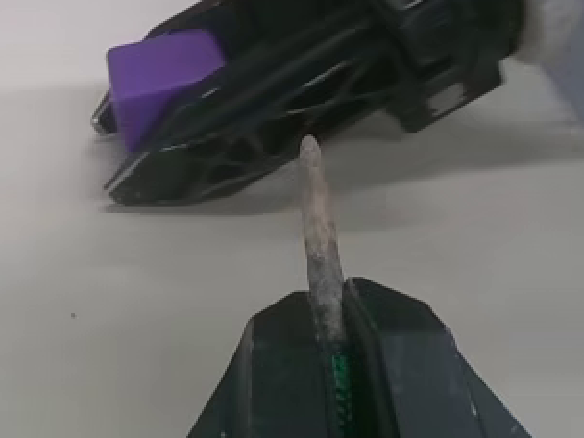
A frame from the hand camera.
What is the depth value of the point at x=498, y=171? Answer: The depth is 196 mm.
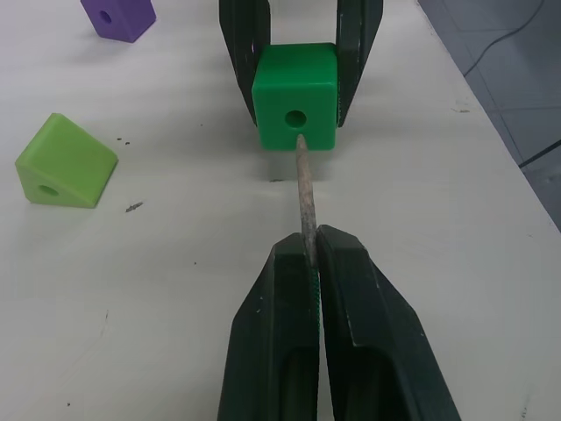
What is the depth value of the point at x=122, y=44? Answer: The depth is 216 mm.
